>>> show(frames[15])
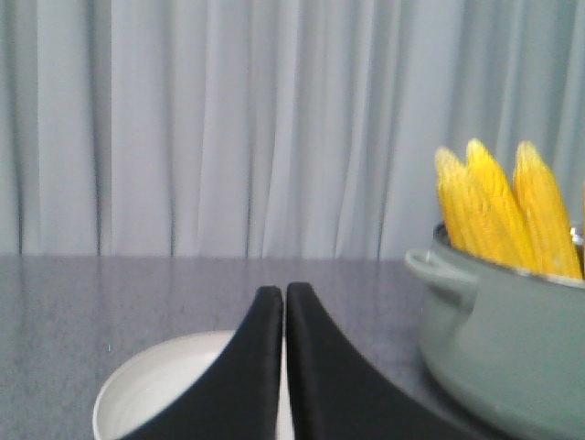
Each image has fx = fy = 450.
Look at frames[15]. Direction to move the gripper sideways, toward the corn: right.
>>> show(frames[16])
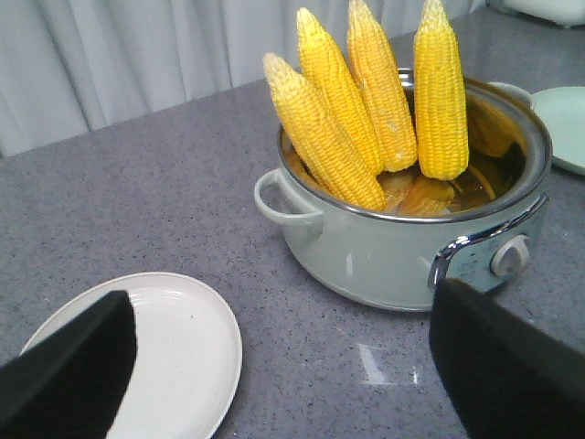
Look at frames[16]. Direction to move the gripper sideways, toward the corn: right.
